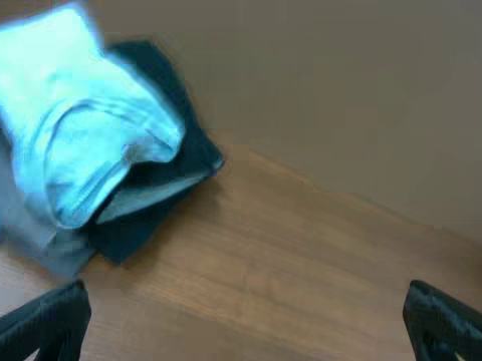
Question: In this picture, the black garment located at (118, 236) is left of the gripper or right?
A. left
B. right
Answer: A. left

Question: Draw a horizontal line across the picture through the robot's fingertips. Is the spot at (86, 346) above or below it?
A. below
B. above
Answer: A. below

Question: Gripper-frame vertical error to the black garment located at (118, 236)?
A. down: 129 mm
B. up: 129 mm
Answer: A. down: 129 mm

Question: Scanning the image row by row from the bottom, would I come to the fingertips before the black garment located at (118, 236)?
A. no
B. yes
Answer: B. yes

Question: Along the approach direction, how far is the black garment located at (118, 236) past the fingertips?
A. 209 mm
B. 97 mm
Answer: A. 209 mm

